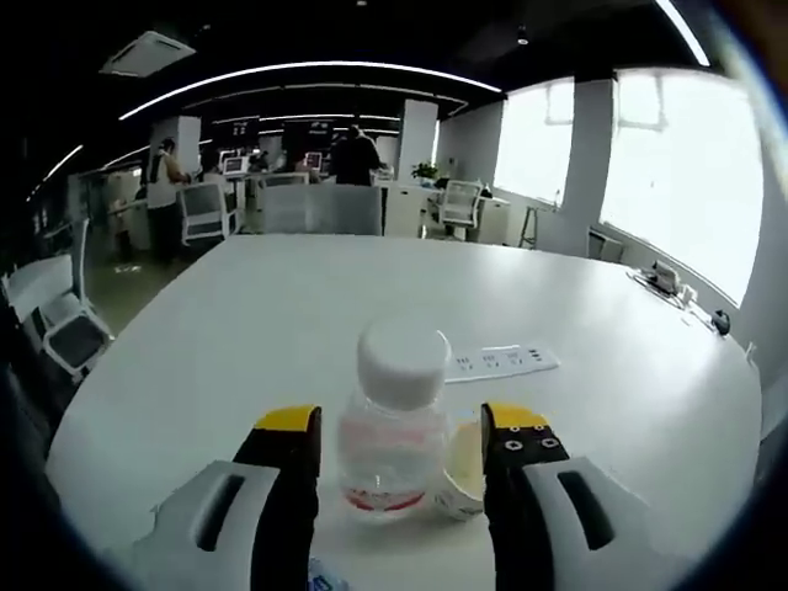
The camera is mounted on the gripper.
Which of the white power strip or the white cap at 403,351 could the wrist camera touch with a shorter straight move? The white cap
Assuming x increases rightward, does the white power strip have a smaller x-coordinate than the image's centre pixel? No
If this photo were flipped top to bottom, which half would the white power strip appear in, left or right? Right
